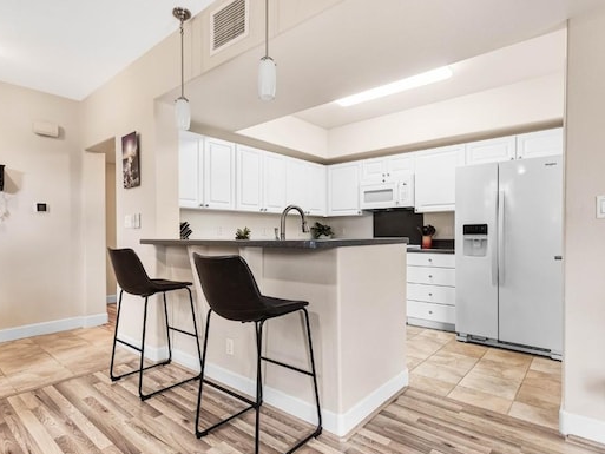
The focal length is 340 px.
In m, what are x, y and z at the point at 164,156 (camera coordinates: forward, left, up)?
(2.99, 1.19, 0.61)

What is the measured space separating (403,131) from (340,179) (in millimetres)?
1181

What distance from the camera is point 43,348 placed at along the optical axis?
332 centimetres

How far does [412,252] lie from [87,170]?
396cm

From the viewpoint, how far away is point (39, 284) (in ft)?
12.4

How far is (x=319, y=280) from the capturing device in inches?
75.0

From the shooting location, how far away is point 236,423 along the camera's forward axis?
196 centimetres

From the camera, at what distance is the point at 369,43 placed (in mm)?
2053

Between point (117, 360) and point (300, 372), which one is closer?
point (300, 372)

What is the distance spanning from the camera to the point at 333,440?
70.5 inches

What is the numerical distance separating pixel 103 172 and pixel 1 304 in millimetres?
1740

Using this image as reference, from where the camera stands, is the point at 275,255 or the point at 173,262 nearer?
the point at 275,255

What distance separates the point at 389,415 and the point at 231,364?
109cm

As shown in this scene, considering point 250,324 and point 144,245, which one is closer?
point 250,324

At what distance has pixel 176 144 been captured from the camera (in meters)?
3.13

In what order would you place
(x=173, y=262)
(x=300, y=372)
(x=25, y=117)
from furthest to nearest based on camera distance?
(x=25, y=117), (x=173, y=262), (x=300, y=372)

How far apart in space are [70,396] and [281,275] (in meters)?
1.68

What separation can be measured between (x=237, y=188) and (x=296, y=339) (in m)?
2.45

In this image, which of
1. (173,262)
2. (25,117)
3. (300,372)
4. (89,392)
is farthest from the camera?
(25,117)

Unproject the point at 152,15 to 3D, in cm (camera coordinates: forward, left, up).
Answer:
(250, 108, 151)

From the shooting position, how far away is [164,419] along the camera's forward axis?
6.59 ft

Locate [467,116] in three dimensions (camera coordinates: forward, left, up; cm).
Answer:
(391, -187, 125)

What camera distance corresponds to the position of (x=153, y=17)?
2.52 meters
